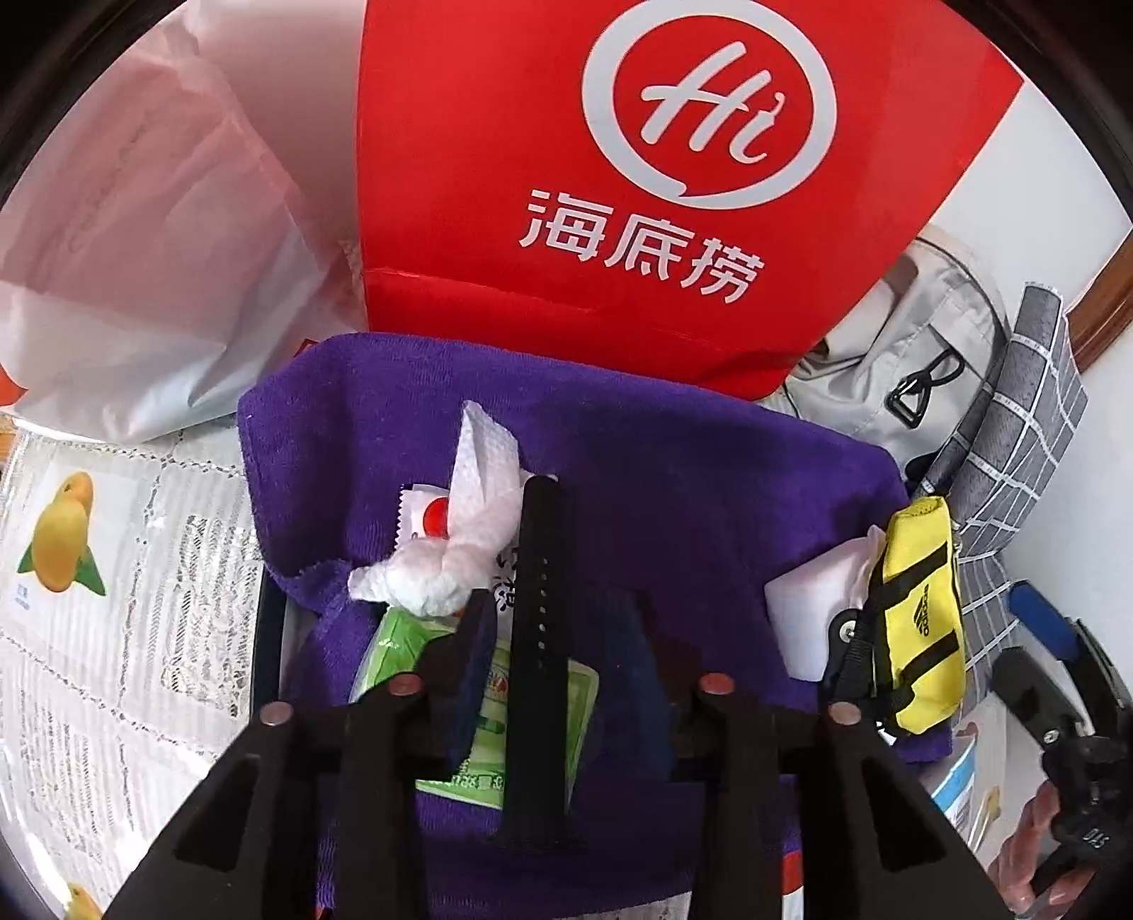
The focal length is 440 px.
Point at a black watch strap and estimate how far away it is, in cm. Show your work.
Pixel: (539, 637)
Edges: (510, 660), (567, 662)
Size in the image = √((567 − 510)² + (662 − 660)²) = 57 px
Real size ≈ 1.7 cm
Distance = focal length × real size ÷ size in the image = 440 × 1.7 ÷ 57 = 13.1 cm
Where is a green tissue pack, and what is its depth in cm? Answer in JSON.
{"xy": [491, 746], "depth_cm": 11.2}
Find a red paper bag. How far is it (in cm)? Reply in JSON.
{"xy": [638, 177], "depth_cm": 11.7}
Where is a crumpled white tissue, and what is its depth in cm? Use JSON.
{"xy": [454, 567], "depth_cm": 13.1}
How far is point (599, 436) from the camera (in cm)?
19.4
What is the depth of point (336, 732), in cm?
6.8
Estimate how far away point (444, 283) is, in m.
0.16
